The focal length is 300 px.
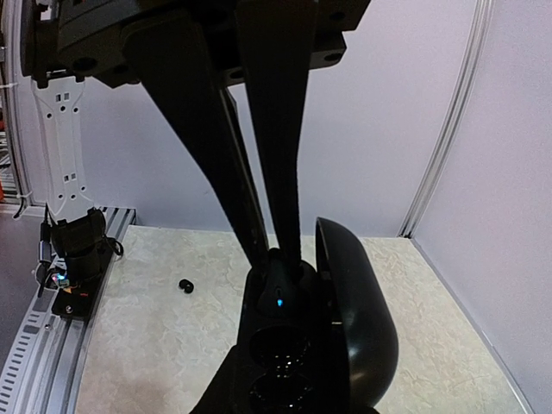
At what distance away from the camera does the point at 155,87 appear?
6.3cm

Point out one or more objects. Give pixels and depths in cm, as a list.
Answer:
- small blue light (279, 302): 8.3 cm

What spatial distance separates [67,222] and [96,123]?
294 mm

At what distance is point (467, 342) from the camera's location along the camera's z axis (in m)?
0.45

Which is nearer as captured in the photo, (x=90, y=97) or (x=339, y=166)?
(x=90, y=97)

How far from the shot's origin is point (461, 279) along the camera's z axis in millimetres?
587

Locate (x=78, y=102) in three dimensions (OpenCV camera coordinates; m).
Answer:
(-0.238, -0.124, 0.281)

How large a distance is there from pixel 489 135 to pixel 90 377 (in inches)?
33.51

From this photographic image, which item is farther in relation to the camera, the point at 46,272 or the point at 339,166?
the point at 339,166

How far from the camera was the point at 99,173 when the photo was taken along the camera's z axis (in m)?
0.58

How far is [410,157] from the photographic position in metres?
0.68

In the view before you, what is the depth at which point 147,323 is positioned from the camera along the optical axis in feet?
1.29

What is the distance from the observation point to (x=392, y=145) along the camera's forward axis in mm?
656

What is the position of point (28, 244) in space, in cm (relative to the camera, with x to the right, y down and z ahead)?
(-50.5, 7.8, 44.7)

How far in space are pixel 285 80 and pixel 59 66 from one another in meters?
0.33

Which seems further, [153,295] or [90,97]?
[90,97]

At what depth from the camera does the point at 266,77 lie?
0.06 meters

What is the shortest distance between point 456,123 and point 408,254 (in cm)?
35.2
